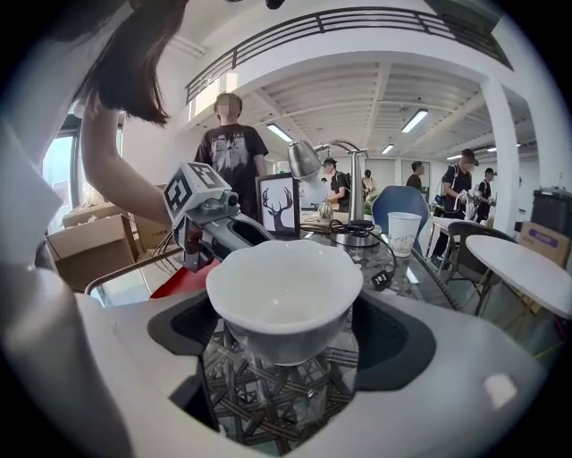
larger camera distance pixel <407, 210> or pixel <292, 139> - Pixel <292, 139>.
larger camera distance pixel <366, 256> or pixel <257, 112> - Pixel <257, 112>.
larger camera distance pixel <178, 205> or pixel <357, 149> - Pixel <357, 149>.
